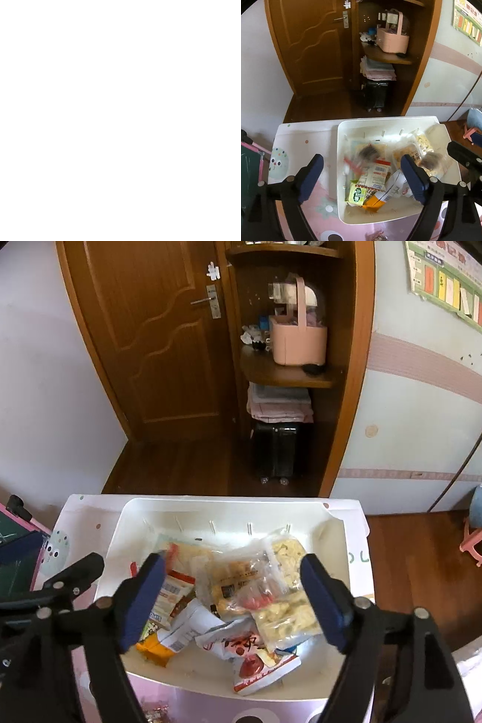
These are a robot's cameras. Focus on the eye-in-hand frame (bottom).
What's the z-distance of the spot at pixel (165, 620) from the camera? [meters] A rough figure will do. ~0.23 meters
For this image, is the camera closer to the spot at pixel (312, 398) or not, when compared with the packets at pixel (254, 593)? Nope
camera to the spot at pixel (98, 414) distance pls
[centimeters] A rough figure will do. ~119 centimeters
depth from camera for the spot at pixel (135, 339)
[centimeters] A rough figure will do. ~99 centimeters
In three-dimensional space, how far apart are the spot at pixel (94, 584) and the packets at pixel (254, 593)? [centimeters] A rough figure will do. ~29 centimeters
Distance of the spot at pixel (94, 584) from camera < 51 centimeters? Yep
